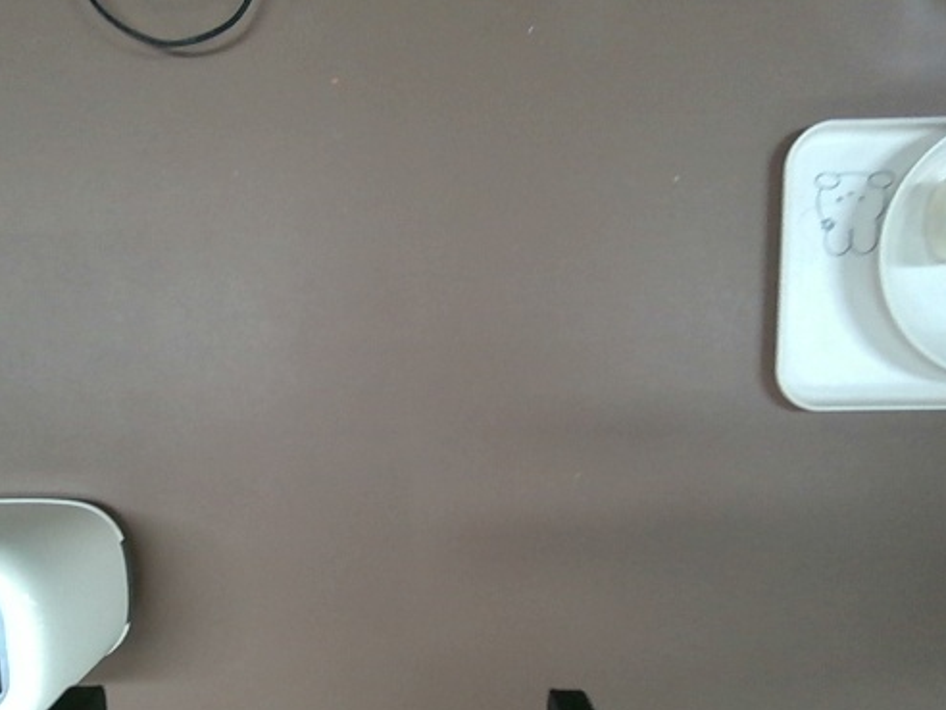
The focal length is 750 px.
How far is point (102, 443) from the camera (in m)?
0.609
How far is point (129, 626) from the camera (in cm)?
62.5
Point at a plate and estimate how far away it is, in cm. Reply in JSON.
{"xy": [935, 312], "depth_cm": 58.3}
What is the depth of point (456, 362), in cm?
59.8
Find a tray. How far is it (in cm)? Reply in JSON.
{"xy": [831, 293], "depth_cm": 58.3}
